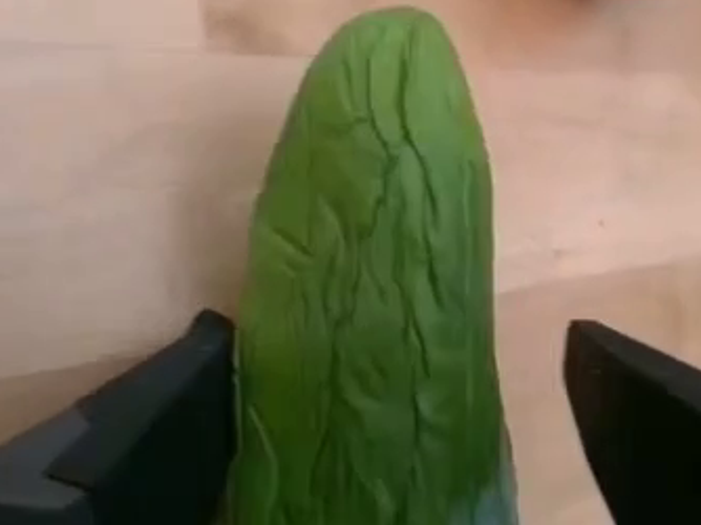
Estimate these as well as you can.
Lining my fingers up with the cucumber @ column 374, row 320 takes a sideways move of 0.6 cm left.
